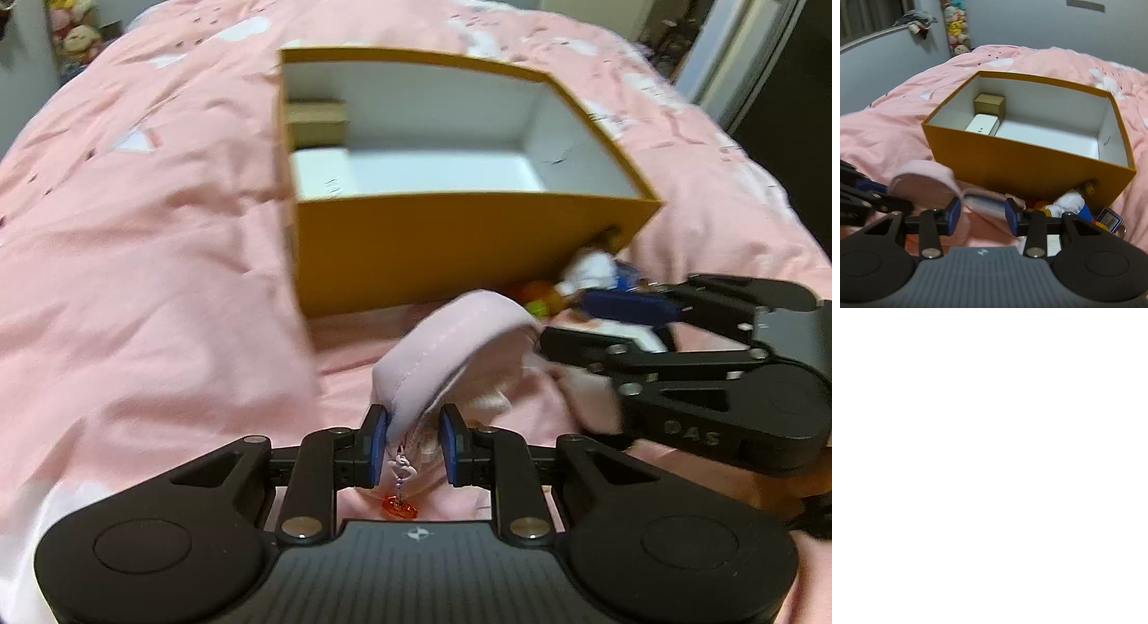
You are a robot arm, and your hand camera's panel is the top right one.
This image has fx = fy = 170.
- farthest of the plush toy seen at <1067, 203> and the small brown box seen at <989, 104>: the small brown box
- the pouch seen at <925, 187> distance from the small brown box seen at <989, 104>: 264 millimetres
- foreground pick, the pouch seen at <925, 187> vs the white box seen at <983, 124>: the pouch
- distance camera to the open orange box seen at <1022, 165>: 223 millimetres
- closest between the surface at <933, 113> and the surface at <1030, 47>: the surface at <933, 113>
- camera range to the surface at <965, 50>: 1895 millimetres
